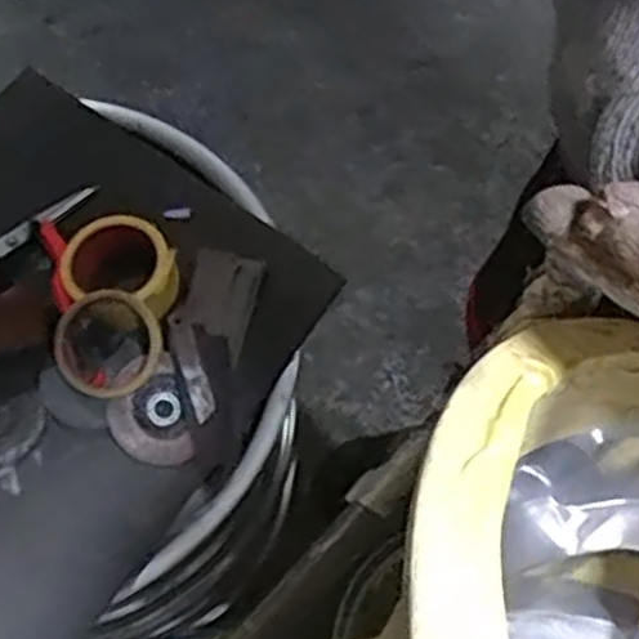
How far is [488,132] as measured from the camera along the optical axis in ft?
4.301

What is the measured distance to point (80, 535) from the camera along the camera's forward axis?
2.346 feet

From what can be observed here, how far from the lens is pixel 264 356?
0.765 meters

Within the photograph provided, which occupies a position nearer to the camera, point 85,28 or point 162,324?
point 162,324

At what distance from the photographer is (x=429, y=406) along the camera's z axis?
113.1 cm

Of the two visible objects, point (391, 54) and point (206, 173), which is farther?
point (391, 54)

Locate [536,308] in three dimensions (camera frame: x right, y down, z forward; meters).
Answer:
(0.112, -0.006, 0.467)

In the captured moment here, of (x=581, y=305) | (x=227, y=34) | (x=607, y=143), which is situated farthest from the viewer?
(x=227, y=34)

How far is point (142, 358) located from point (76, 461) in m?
0.096

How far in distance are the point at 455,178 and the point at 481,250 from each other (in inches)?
4.68

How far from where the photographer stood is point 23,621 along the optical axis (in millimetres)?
701

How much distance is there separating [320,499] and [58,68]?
0.667m

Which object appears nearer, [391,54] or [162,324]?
[162,324]

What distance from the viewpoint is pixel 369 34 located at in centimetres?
138.3

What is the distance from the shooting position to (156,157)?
0.847 metres

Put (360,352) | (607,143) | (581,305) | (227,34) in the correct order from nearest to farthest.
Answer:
1. (607,143)
2. (581,305)
3. (360,352)
4. (227,34)

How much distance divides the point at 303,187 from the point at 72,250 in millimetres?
563

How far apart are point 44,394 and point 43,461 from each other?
5.3cm

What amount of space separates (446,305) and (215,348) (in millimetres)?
526

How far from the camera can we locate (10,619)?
2.291 feet

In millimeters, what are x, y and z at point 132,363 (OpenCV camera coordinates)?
(-152, 36, 746)

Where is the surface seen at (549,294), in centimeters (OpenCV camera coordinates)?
(11.8, -1.3, 46.4)

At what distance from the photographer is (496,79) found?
134.5cm
